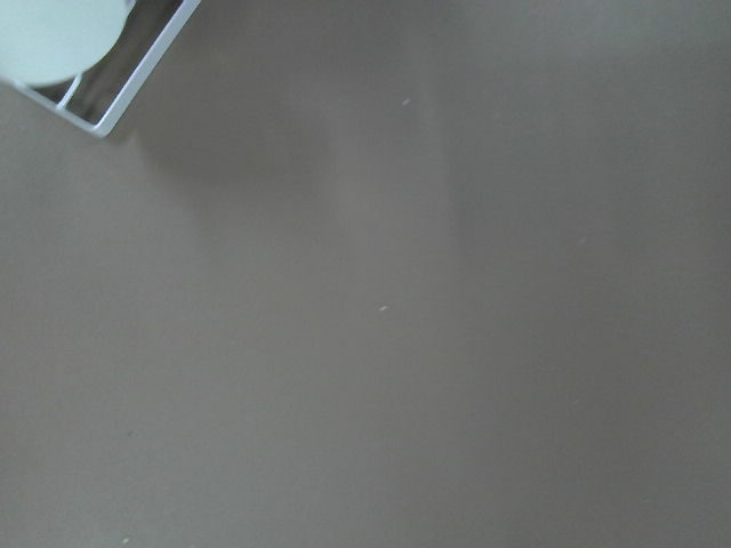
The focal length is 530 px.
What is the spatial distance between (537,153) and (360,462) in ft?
0.763

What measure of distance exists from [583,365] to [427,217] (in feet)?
0.461

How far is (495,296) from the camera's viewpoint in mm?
346

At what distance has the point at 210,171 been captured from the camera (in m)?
0.336

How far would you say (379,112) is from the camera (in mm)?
349

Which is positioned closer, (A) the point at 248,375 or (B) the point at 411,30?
(A) the point at 248,375

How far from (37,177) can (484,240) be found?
0.284m

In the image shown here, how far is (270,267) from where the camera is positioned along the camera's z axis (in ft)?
1.098

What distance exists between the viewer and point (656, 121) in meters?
0.366

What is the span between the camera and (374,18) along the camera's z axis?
0.354 metres

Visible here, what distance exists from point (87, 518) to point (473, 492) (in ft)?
0.768

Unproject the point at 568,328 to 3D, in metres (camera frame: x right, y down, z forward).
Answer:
(0.133, 0.034, 0.348)

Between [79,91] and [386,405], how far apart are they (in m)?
0.274

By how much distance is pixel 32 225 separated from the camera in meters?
0.324

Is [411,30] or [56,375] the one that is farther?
[411,30]

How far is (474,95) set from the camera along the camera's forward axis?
1.166 feet

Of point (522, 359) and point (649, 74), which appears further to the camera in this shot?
point (649, 74)

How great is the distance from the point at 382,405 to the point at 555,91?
0.240 metres

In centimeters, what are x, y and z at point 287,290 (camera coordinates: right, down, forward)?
(-5.0, 0.8, 33.4)

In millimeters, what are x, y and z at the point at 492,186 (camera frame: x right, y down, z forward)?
(84, -60, 352)

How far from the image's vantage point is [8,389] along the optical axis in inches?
12.43
